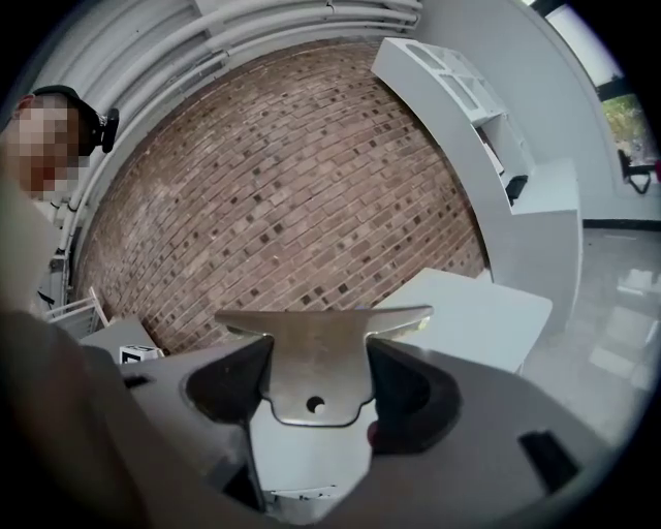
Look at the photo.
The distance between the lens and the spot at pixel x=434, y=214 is 30 in.
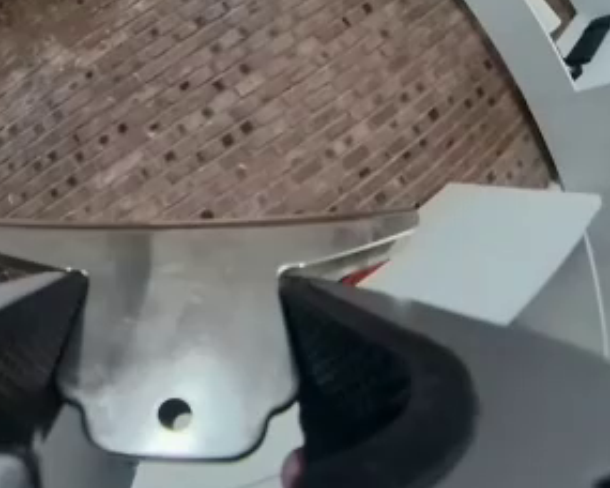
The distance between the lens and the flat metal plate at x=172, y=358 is 3 in.
